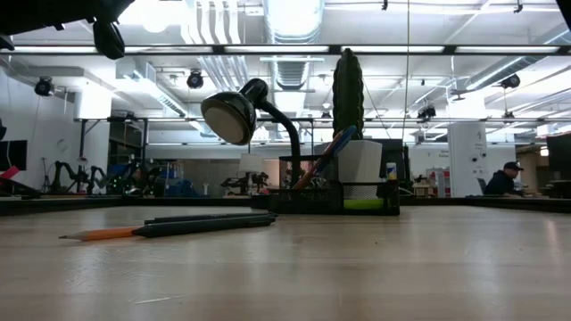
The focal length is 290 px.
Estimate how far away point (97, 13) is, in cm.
42.7
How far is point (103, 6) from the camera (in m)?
0.429
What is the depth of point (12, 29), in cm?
39.5
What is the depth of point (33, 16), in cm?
39.1
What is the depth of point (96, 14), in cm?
42.7
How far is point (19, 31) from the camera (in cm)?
40.4
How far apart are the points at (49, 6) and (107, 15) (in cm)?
6.9
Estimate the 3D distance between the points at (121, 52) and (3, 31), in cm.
14.2
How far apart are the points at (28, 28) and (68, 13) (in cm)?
5.6
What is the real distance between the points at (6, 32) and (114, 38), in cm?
12.8
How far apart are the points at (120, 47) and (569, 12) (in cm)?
65.7
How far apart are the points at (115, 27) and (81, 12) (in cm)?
9.2
